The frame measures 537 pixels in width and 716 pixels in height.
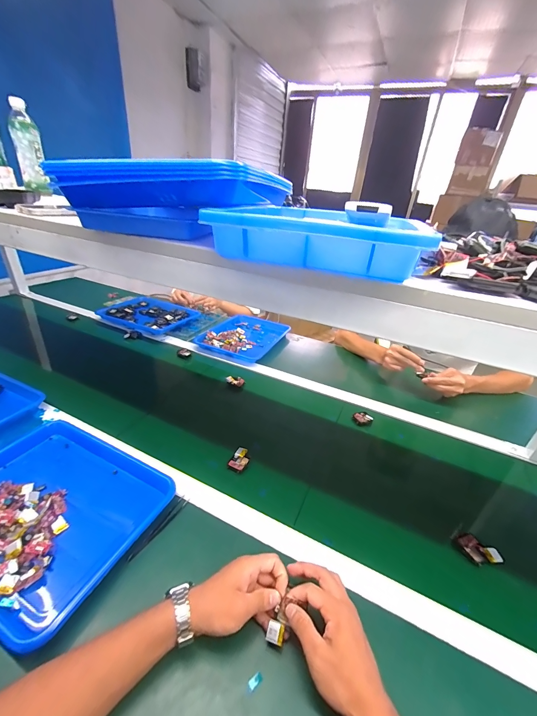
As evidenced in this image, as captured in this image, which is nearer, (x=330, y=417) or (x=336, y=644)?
(x=336, y=644)

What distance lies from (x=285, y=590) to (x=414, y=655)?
17.3 cm

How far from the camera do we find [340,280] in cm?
28.4

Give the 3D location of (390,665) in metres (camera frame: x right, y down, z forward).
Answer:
(0.149, 0.376, 0.362)

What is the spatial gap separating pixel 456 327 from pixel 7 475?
718 millimetres

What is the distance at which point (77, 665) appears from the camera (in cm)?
29.3

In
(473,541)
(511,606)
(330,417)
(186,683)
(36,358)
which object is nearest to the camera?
(186,683)

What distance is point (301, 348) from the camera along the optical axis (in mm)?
1053

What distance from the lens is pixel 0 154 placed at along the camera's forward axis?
1.876 feet

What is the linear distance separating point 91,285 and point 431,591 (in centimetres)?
179.0

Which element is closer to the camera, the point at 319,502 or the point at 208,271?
the point at 208,271

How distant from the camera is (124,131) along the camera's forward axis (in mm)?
2152

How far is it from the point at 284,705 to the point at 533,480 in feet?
2.253

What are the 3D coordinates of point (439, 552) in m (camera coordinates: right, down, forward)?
(0.271, 0.308, 0.469)

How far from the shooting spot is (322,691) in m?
0.292

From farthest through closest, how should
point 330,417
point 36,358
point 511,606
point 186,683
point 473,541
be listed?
point 36,358, point 330,417, point 473,541, point 511,606, point 186,683

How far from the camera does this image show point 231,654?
13.74 inches

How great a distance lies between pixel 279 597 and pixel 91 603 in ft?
0.807

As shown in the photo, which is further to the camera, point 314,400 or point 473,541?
point 314,400

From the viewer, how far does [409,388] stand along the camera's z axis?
1.071m

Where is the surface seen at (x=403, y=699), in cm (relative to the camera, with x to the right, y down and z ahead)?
(15.6, 39.3, 34.1)

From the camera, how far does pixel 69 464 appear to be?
543 mm

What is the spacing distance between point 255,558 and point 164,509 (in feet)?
0.587
